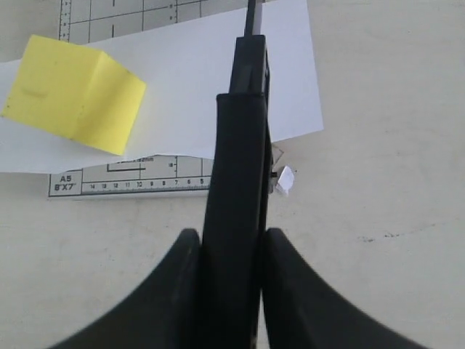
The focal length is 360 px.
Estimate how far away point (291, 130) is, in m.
0.25
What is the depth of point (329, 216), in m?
0.27
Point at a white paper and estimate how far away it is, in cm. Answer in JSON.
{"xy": [183, 59], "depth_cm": 28.3}
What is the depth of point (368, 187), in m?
0.27
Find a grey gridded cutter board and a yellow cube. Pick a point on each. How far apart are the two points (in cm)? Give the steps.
Grey gridded cutter board: at (88, 21), depth ≈ 31.4 cm
Yellow cube: at (71, 92), depth ≈ 23.3 cm
Difference in the image plane ≈ 7.8 cm
Depth difference = 31.4 - 23.3 = 8.1 cm
Straight-line distance = √(difference in the image plane² + depth difference²) = √(7.8² + 8.1²) = 11.2 cm
